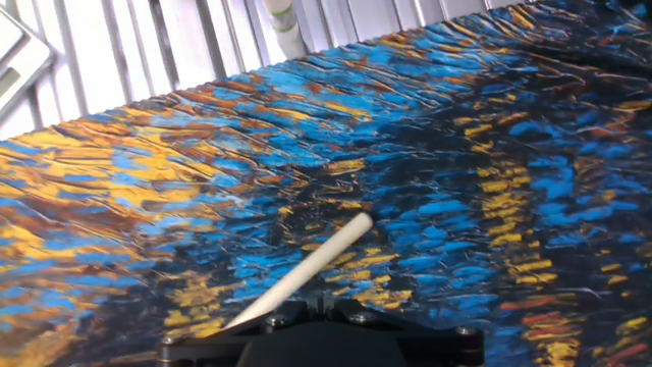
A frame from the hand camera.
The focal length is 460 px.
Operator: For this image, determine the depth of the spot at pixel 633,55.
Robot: 15.8 inches
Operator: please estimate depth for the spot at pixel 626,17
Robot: 15.9 inches
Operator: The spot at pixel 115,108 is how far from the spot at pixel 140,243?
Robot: 4.5 inches
